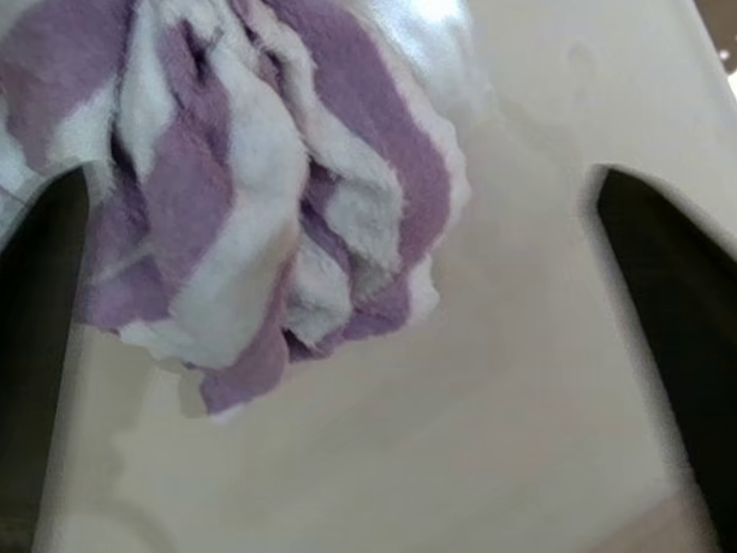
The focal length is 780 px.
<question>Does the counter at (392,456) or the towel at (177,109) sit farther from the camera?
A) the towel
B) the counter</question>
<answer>B</answer>
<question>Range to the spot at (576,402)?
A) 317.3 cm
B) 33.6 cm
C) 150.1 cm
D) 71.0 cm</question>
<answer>B</answer>
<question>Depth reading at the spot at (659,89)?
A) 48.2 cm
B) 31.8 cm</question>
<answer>B</answer>
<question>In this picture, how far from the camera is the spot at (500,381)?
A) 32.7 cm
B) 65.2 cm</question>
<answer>A</answer>
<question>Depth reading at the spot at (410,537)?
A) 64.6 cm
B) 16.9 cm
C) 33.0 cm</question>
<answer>C</answer>
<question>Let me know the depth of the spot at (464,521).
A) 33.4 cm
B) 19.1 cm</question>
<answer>A</answer>
